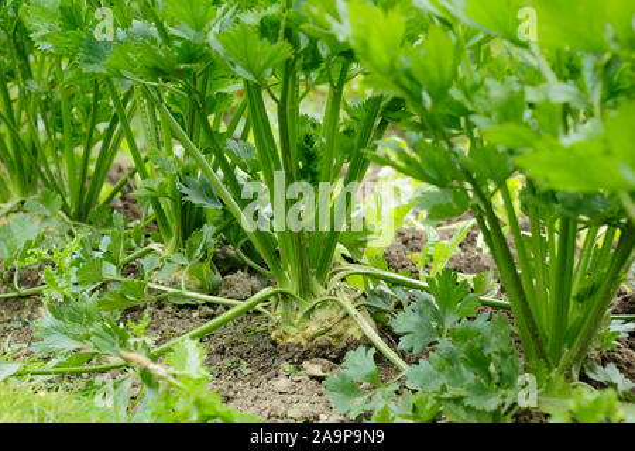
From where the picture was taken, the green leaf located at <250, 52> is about 1.23 meters away.
